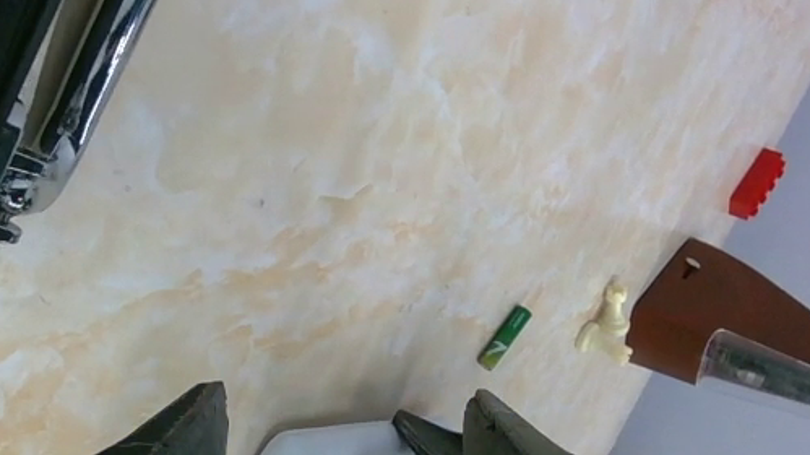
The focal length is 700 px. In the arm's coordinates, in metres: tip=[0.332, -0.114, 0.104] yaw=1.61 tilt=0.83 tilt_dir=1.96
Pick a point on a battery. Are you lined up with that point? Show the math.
Battery: at (521, 316)
Where the gripper would land if it went straight down: (112, 255)
Gap right in the image: about 0.243 m
Gap up in the image: about -0.141 m
Image right, in the arm's axes = (cos(yaw), sin(yaw)) = (cos(1.61), sin(1.61)) = (-0.039, 0.999)
Image up, in the arm's axes = (-sin(yaw), cos(yaw)) = (-0.999, -0.039)
Move = gap right * image right + gap up * image up = 0.243 * (-0.039, 0.999) + (-0.141) * (-0.999, -0.039) = (0.131, 0.248) m
Goal = tip + move = (0.332, -0.114) + (0.131, 0.248) = (0.463, 0.134) m
Distance to move = sqrt(0.131^2 + 0.248^2) = 0.280 m
Lined up (within 0.02 m)? 0.280 >= 0.02, so no
